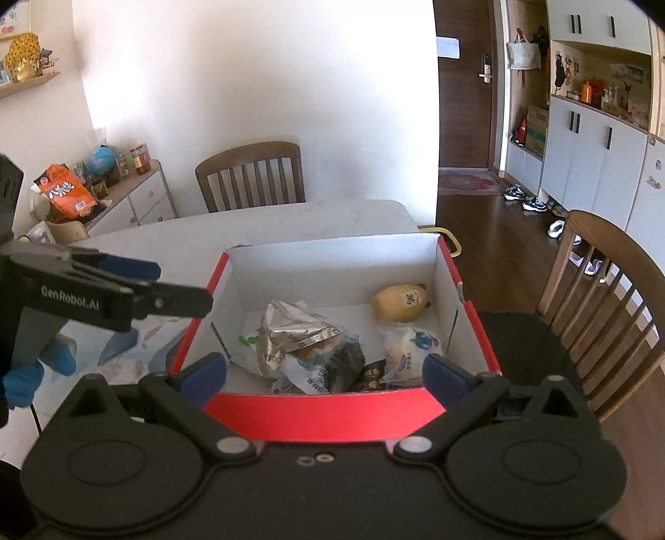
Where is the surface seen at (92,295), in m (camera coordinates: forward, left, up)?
(0.107, 0.100, -0.005)

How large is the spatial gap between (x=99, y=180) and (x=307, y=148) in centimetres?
96.2

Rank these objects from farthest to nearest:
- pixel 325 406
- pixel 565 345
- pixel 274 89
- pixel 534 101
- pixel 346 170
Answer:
pixel 534 101 → pixel 346 170 → pixel 274 89 → pixel 565 345 → pixel 325 406

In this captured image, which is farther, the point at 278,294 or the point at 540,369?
the point at 540,369

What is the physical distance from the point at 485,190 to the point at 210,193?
89.64 inches

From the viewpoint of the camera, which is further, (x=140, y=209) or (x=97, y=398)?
(x=140, y=209)

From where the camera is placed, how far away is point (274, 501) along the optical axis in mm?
41

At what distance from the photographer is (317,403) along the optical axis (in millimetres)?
221

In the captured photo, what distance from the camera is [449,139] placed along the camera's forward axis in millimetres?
2606

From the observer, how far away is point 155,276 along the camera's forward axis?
0.25 meters

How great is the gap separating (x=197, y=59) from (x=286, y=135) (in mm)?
537

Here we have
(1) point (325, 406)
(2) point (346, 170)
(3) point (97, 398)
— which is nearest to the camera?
(3) point (97, 398)

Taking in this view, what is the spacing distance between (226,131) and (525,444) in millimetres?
1417

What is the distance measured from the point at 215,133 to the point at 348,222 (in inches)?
37.07

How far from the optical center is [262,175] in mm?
1286

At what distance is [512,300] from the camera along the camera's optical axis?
141.9 cm

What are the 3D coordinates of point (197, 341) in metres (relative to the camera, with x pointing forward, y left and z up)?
(0.289, 0.128, -0.058)

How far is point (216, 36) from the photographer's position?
90.4 cm

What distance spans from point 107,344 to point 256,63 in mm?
1146

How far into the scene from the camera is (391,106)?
43.73 inches

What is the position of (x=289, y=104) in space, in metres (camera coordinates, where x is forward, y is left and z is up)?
(1.120, 0.143, 0.738)

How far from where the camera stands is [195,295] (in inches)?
6.81

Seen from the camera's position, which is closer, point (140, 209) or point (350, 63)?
point (350, 63)
